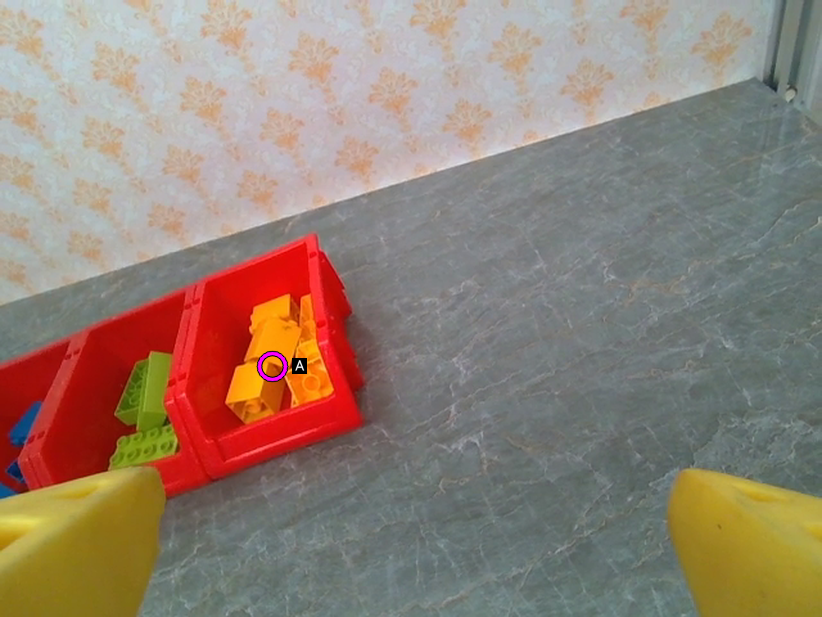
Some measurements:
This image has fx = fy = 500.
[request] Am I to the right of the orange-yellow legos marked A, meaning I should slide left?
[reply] Yep
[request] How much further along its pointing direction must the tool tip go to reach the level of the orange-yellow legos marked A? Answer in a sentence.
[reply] The gripper's remaining advance to be level with the orange-yellow legos marked A is 290 mm.
